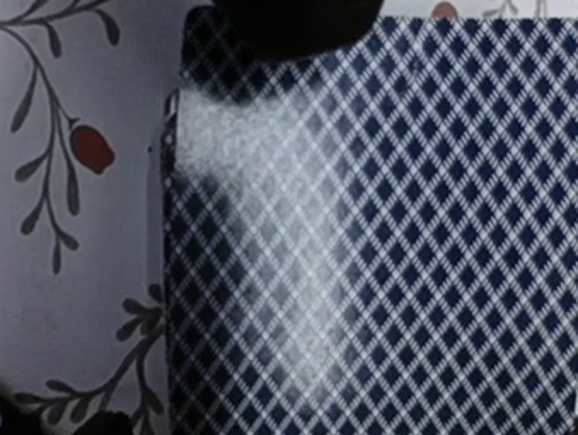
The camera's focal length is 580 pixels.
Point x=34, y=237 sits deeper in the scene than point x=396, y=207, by 32 mm.
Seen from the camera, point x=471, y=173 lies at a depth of 76 mm.
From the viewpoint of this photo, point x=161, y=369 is 106 mm away.
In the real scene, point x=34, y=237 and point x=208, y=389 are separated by 51 mm, point to point.
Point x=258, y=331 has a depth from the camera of 80 mm.
